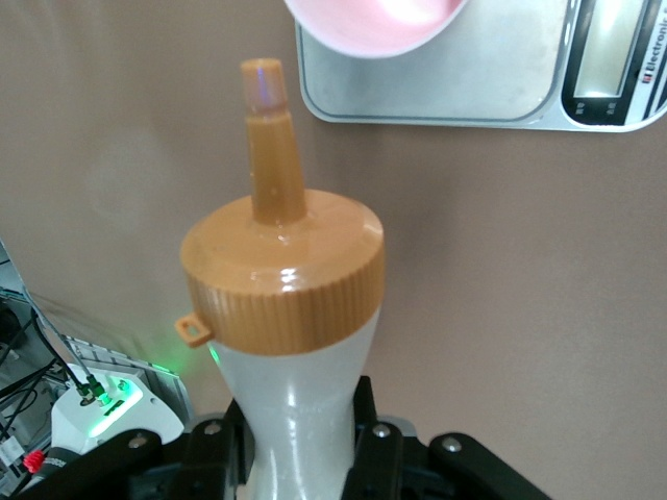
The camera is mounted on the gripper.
[request] What's the distance to the scale @ (438,88) from the camera position, in centimeters? Return JSON.
[reply] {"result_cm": 22.3}
[request] Please identify which of the sauce bottle @ (282,282) and pixel (42,322) is nearest the camera. Return JSON.
[reply] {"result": "sauce bottle @ (282,282)"}
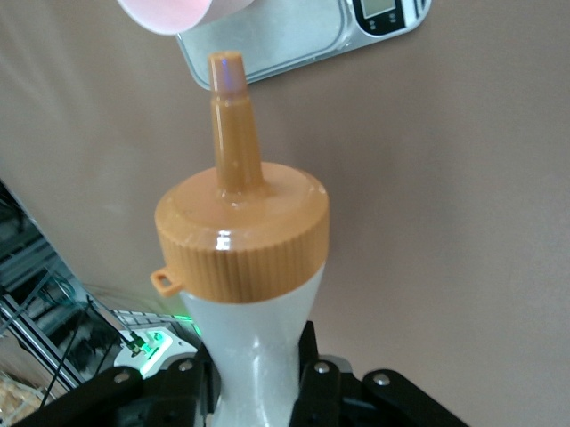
[request] What's the distance to pixel (378,20) from the camera position, in centimeters? Return JSON.
[reply] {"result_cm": 25.0}
[request] Please identify which of pixel (517,393) and the sauce bottle @ (245,266) is nearest the camera. Return JSON.
[reply] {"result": "sauce bottle @ (245,266)"}
